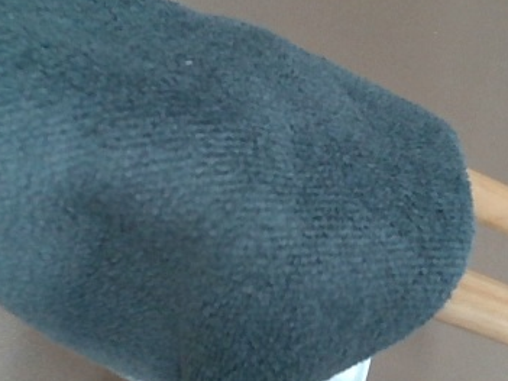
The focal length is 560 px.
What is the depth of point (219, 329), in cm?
11.4
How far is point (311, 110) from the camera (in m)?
0.120
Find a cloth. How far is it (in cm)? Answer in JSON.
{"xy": [133, 189], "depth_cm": 10.7}
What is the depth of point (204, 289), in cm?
11.2
